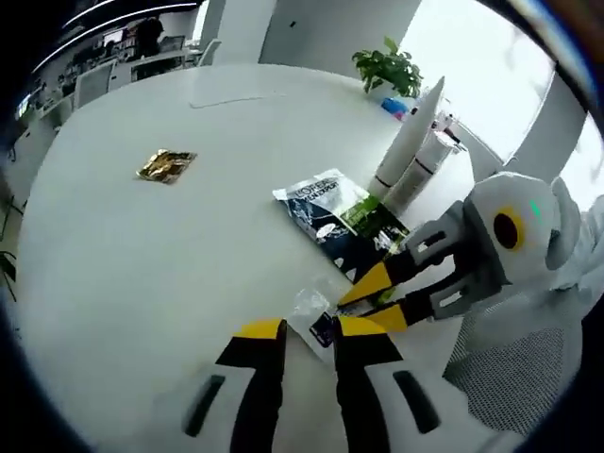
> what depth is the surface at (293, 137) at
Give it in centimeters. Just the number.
31.1
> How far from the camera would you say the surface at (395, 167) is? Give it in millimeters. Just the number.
211
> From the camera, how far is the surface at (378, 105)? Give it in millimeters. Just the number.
752
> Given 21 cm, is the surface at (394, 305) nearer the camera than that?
Yes.
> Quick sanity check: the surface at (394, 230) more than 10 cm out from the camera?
Yes.
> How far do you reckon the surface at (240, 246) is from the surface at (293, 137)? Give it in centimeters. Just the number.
22.3
